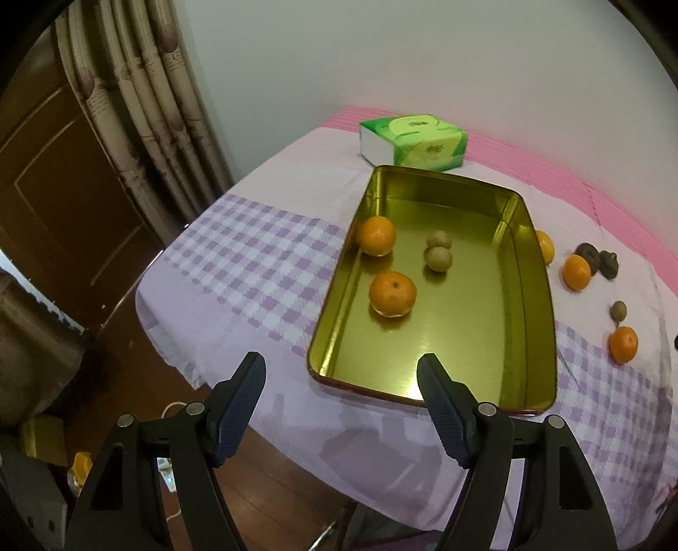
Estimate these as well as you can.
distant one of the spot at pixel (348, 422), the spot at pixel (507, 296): spot at pixel (507, 296)
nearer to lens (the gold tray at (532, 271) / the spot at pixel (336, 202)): gold tray at (532, 271)
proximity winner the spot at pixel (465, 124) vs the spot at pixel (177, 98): spot at pixel (465, 124)
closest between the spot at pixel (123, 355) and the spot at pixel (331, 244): spot at pixel (331, 244)
